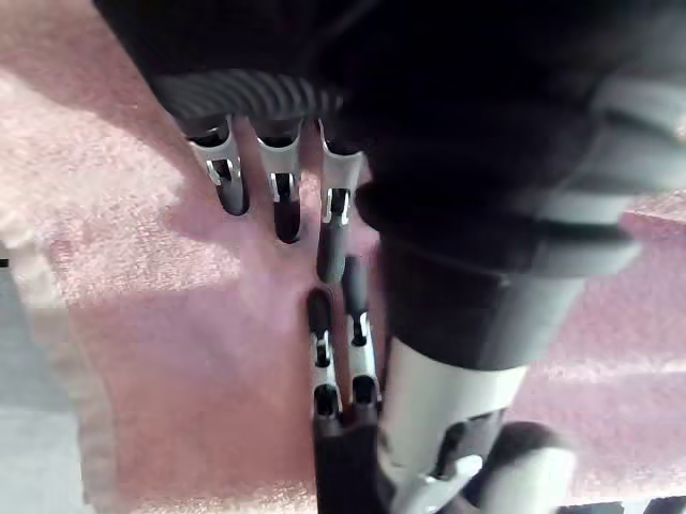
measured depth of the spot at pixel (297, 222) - 137 millimeters
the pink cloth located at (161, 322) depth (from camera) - 148 millimeters
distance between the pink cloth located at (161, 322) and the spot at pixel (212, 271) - 34 millimeters
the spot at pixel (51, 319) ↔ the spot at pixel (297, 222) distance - 110 millimeters
